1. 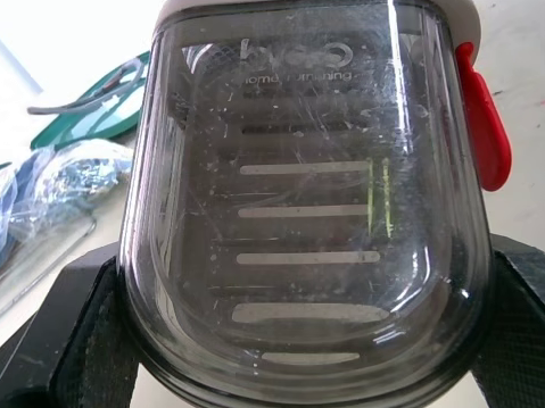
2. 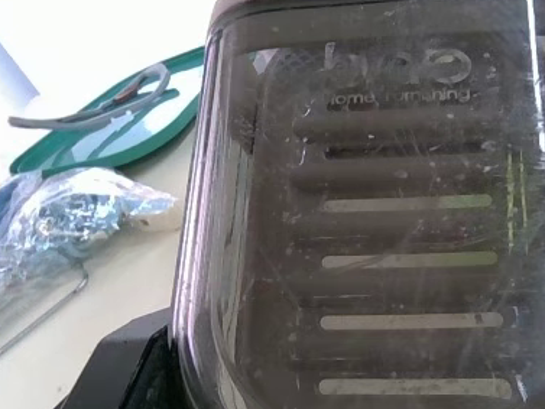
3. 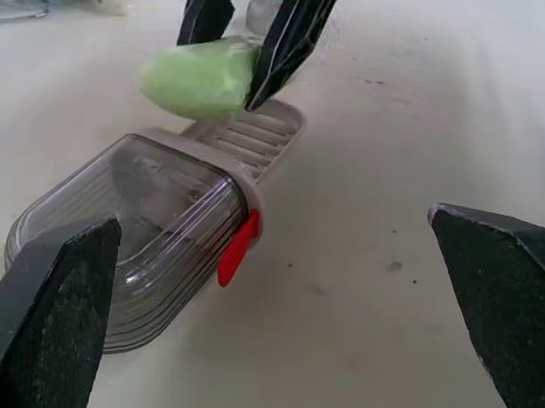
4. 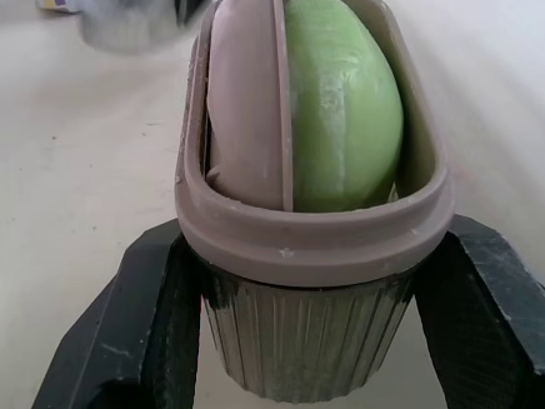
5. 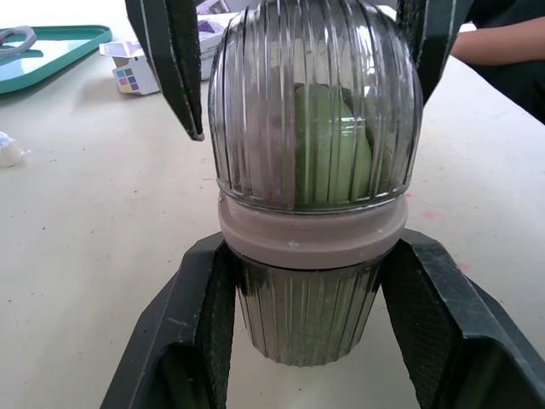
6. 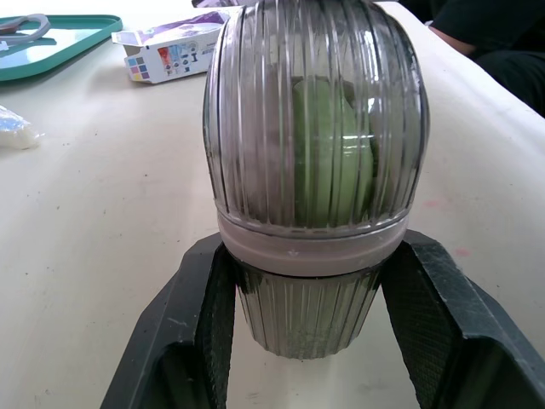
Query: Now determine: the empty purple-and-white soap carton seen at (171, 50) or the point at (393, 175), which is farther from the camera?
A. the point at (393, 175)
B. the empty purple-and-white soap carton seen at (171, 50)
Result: B.
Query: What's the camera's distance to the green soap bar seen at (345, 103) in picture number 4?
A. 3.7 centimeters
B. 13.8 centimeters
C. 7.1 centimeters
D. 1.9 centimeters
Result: C.
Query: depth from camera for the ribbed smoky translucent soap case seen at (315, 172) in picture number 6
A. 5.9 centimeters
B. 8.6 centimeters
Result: A.
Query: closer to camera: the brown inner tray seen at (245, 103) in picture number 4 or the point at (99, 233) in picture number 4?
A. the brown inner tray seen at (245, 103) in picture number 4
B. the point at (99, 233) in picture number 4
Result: A.
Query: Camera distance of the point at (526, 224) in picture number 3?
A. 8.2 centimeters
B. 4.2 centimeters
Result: A.
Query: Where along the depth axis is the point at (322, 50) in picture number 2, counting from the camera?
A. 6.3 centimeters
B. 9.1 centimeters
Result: B.
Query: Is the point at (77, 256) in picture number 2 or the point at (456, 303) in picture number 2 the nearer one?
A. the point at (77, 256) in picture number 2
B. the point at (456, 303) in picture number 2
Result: B.
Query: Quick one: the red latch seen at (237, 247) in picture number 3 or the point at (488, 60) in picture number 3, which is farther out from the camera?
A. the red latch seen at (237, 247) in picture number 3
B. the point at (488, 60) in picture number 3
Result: B.
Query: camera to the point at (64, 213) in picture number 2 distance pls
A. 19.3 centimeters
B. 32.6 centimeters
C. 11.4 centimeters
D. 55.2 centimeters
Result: B.
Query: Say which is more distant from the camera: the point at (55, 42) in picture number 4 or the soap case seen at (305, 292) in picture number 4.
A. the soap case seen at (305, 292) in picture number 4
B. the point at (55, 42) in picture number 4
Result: B.
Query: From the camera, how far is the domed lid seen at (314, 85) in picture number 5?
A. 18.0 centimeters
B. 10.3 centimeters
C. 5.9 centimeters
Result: C.
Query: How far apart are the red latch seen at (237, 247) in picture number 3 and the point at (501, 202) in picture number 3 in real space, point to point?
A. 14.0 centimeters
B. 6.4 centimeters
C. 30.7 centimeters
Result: A.
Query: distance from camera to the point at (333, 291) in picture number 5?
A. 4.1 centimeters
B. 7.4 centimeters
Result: B.
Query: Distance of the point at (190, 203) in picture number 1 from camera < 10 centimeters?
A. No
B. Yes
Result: B.
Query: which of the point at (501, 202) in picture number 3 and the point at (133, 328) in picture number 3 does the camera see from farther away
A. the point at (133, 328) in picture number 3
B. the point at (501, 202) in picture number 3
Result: B.
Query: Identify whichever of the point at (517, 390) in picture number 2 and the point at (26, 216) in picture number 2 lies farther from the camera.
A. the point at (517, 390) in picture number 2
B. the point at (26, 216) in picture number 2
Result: B.
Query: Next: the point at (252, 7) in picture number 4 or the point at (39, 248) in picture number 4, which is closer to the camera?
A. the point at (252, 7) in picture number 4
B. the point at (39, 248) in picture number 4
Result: A.
